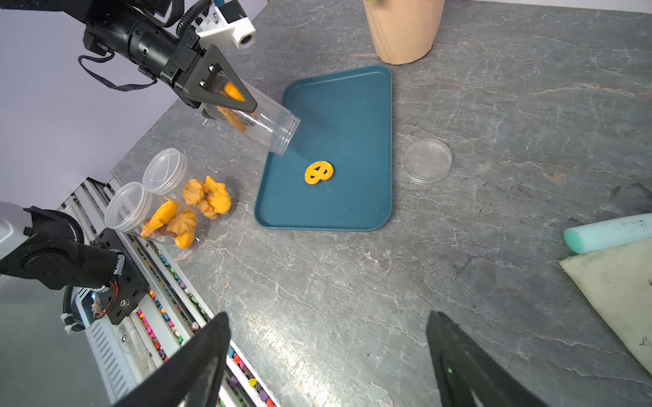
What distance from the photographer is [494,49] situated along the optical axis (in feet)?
1.27

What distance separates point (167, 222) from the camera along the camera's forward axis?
0.35 m

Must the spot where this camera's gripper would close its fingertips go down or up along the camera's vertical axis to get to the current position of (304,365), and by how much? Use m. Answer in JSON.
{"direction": "down", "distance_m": 0.139}

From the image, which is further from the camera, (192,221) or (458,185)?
(192,221)

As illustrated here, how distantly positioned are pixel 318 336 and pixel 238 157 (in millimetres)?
339

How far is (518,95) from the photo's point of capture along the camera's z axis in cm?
34.2

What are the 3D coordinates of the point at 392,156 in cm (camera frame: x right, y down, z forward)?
(10.1, -6.1, 35.9)

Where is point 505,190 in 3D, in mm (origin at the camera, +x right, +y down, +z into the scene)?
(229, -9, 294)

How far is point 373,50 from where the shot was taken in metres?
0.47

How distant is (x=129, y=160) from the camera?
0.57m

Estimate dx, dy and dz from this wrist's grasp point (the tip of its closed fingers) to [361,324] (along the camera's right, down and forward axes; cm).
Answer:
(4.0, 9.3, 18.2)

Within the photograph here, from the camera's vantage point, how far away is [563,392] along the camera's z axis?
0.21 meters

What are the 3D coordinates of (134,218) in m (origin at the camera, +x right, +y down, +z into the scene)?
(-0.252, 0.026, 0.297)

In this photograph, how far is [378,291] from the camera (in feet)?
0.94

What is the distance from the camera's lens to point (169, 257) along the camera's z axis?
1.371 feet

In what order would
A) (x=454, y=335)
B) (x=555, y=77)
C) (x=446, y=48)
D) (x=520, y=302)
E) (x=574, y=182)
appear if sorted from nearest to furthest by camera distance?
(x=454, y=335) < (x=520, y=302) < (x=574, y=182) < (x=555, y=77) < (x=446, y=48)

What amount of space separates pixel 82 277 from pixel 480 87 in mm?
694

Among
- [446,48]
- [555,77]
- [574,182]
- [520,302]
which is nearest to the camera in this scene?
[520,302]

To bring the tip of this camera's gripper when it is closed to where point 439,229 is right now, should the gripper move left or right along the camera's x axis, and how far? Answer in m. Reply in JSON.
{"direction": "right", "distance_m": 0.145}

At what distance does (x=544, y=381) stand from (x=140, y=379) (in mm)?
492

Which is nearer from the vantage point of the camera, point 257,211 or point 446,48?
point 257,211

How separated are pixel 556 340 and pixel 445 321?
24.9cm

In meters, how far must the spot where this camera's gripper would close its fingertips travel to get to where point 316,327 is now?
0.22

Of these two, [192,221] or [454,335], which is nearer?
[454,335]

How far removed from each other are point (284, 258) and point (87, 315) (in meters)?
0.38

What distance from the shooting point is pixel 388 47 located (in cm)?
40.4

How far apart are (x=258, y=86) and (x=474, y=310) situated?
0.56m
